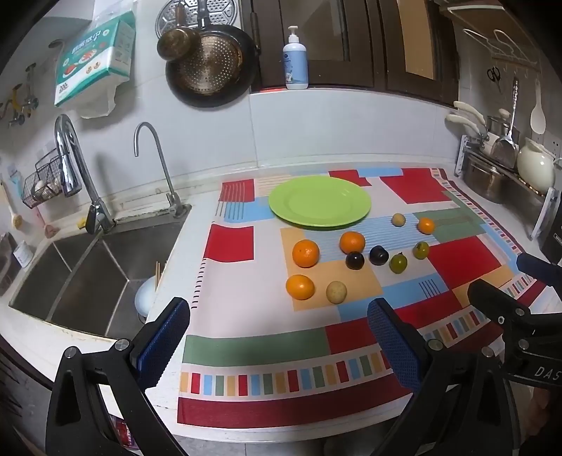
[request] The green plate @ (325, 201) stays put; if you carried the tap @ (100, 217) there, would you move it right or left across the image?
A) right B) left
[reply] A)
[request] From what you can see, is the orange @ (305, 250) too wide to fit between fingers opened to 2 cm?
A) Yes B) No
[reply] A)
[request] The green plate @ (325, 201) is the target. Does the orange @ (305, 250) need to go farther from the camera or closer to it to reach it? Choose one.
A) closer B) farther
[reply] B)
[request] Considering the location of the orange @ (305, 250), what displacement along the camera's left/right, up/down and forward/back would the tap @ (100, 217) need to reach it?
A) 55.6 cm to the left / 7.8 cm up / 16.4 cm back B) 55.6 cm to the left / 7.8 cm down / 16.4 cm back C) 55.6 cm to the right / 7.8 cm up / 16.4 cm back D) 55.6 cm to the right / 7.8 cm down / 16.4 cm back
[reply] D)
